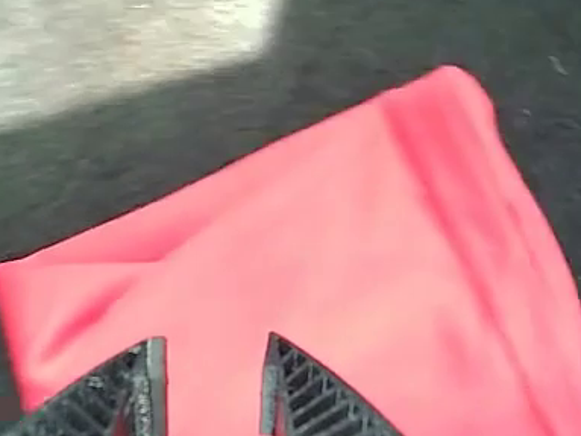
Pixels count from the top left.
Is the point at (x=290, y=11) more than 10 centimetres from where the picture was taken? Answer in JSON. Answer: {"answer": true}
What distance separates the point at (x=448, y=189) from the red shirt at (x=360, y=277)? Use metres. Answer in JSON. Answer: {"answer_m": 0.041}
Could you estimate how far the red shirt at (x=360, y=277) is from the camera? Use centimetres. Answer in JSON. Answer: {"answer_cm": 23.3}
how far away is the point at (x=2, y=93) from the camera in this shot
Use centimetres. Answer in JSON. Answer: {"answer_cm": 21.4}
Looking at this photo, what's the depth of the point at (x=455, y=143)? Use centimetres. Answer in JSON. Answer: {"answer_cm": 23.6}
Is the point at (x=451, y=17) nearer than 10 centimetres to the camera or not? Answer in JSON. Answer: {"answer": false}
